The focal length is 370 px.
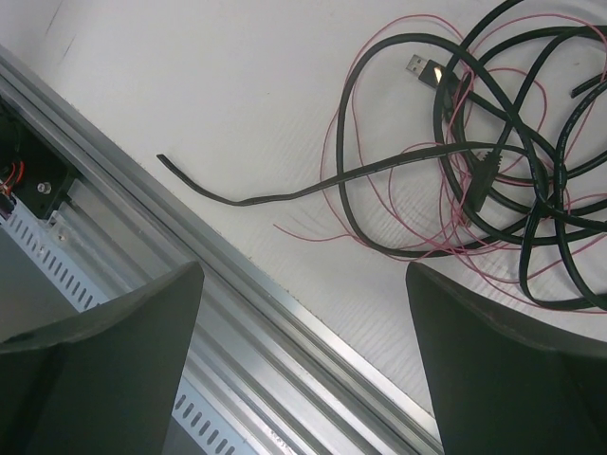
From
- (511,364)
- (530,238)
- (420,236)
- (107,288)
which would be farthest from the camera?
(107,288)

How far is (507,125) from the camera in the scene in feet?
0.80

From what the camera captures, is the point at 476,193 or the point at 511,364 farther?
the point at 476,193

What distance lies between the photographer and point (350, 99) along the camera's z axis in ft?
0.98

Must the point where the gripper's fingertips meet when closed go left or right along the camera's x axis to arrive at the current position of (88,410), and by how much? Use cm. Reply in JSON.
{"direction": "left", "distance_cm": 4.2}

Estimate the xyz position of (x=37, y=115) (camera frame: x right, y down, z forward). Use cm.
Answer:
(-30.1, -13.2, 41.3)

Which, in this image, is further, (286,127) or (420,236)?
(286,127)

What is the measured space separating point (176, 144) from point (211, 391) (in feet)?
0.76

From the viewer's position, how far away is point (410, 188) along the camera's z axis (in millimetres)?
282

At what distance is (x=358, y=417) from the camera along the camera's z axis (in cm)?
29.1

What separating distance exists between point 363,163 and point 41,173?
345 millimetres

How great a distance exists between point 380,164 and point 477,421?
0.19 meters

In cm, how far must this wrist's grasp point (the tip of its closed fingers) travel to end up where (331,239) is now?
15.4

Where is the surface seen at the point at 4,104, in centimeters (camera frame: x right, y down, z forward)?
(-34.2, -14.6, 41.8)

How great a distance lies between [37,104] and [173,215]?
22.8cm

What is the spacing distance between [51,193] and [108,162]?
0.07m

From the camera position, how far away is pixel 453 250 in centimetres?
26.8

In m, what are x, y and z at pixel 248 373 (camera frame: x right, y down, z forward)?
(-0.049, 0.123, 0.322)

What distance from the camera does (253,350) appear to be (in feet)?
1.05

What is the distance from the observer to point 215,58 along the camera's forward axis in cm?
34.0

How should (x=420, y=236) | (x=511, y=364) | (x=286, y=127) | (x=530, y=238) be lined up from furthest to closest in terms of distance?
(x=286, y=127)
(x=420, y=236)
(x=530, y=238)
(x=511, y=364)

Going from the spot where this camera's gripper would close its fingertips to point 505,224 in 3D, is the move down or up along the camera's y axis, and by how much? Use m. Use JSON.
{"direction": "up", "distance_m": 0.023}

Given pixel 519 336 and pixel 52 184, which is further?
pixel 52 184

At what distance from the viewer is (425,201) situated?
0.913 ft

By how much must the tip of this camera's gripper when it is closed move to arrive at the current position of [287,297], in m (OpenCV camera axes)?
(-0.013, 0.037, 0.164)

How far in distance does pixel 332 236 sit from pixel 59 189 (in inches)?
11.80

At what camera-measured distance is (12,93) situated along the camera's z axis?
42.8 centimetres
